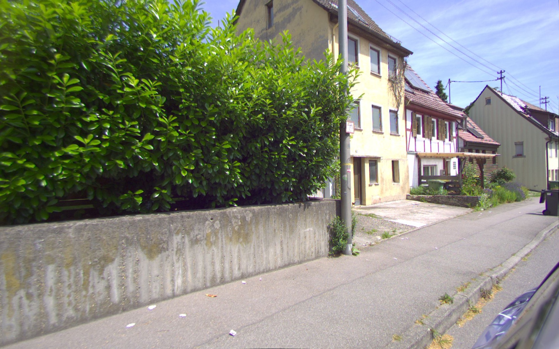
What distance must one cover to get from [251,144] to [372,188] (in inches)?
377

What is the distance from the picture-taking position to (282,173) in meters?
4.17

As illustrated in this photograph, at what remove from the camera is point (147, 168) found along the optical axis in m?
2.99

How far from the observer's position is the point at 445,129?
17.4 metres

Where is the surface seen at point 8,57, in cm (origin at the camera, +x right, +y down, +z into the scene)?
(-204, -84, 220)

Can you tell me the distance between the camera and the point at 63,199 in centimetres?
325

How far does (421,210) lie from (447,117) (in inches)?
400

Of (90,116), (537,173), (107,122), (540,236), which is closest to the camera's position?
(90,116)

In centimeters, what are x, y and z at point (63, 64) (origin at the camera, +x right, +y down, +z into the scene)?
(-166, -80, 226)

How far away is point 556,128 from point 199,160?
3667 centimetres

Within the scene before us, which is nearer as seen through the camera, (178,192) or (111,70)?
(111,70)

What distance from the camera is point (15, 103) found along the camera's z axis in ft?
7.75

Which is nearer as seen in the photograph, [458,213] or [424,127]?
[458,213]

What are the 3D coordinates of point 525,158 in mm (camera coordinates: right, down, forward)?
(20694, -1042, 23961)

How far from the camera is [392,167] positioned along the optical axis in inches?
519

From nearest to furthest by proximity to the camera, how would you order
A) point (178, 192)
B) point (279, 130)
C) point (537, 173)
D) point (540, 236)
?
point (178, 192) → point (279, 130) → point (540, 236) → point (537, 173)

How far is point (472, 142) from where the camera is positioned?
64.0 ft

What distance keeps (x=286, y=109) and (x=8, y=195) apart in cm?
288

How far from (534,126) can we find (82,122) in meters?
31.0

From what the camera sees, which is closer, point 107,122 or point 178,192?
point 107,122

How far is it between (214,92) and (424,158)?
15.2 metres

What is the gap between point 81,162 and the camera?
103 inches

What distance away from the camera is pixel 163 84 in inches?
118
